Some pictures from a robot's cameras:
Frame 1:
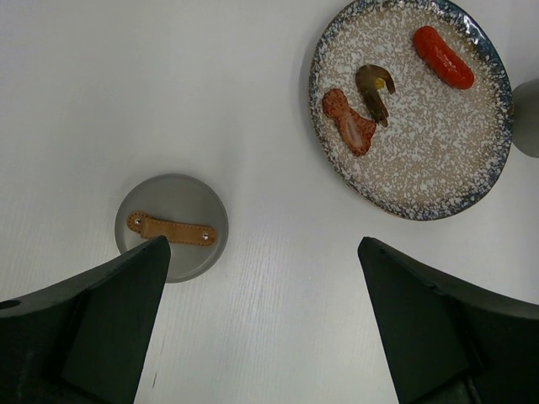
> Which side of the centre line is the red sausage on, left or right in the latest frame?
Right
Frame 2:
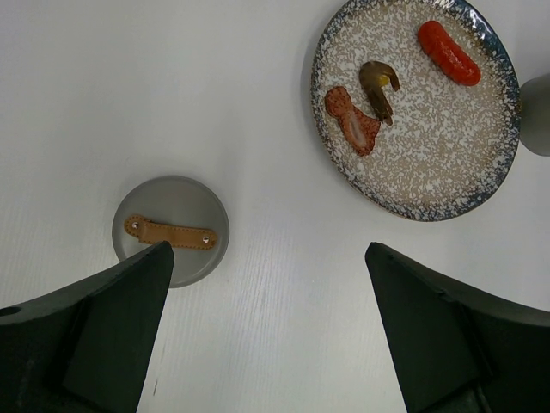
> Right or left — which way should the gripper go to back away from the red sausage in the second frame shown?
Left
